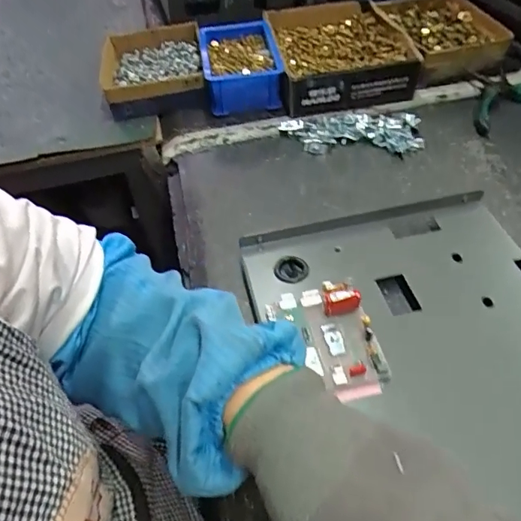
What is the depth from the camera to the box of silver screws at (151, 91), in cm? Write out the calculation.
Edges: (101, 88), (201, 72)
Actual size across the view ~ 14.4 cm
Size in pixels = sqrt((201 - 101)**2 + (88 - 72)**2) = 101 px
Focal length ~ 480 px
Depth = focal length * actual size / size in pixels = 480 * 14.4 / 101 = 68.4 cm
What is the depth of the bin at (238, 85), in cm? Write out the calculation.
Edges: (236, 23), (248, 113)
Actual size across the view ~ 12.0 cm
Size in pixels = sqrt((248 - 236)**2 + (113 - 23)**2) = 91 px
Depth = focal length * actual size / size in pixels = 480 * 12.0 / 91 = 63.3 cm
